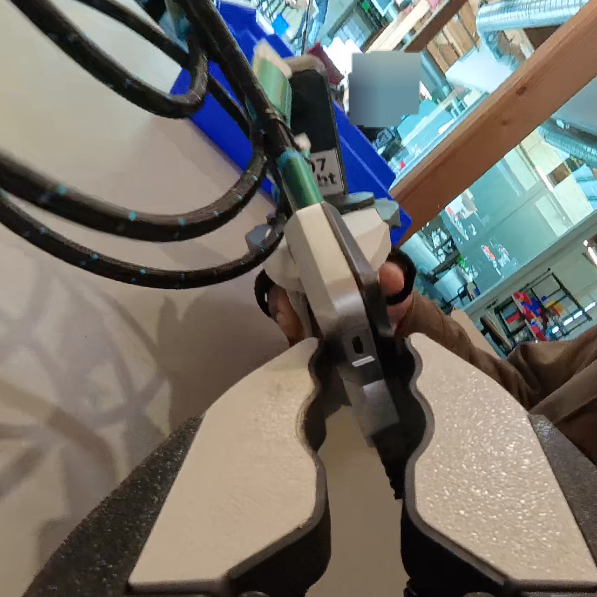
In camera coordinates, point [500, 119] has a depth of 165.2 centimetres.
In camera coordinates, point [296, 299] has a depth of 22.4 centimetres.
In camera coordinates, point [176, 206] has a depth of 37.2 centimetres.
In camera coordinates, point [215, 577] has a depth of 6.0 centimetres.
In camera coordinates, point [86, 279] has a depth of 25.2 centimetres.
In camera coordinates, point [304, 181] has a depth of 13.8 centimetres.
